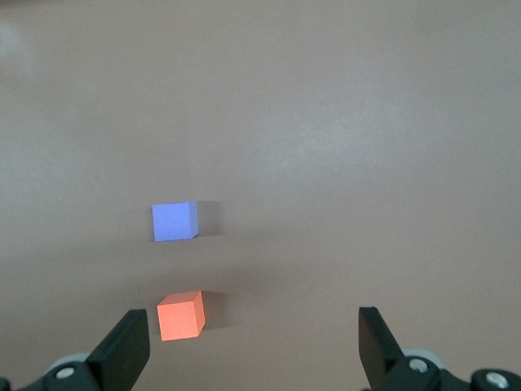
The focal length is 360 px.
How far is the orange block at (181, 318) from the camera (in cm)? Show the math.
Real size ≈ 7.6 cm
Opposite edges: (178, 293), (184, 338)
Size in the image = √((184 - 178)² + (338 - 293)²) = 45 px
Depth = focal length × real size / size in the image = 360 × 7.6 / 45 = 60.8 cm
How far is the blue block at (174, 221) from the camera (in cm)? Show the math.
Real size ≈ 7.1 cm
Opposite edges: (153, 223), (197, 219)
Size in the image = √((197 - 153)² + (223 - 219)²) = 44 px
Depth = focal length × real size / size in the image = 360 × 7.1 / 44 = 58.1 cm
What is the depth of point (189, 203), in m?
0.595
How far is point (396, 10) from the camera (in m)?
0.632
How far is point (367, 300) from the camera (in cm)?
65.0
